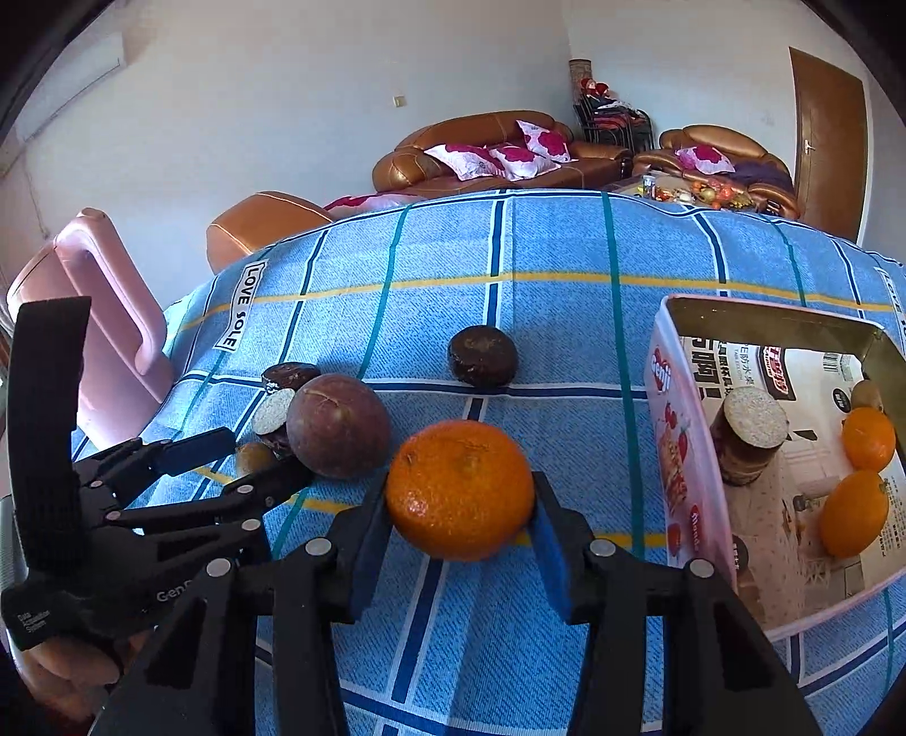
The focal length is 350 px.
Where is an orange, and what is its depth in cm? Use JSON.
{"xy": [460, 489], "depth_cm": 9.3}
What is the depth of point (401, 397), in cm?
19.3
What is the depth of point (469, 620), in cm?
10.4
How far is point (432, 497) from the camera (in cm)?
9.2
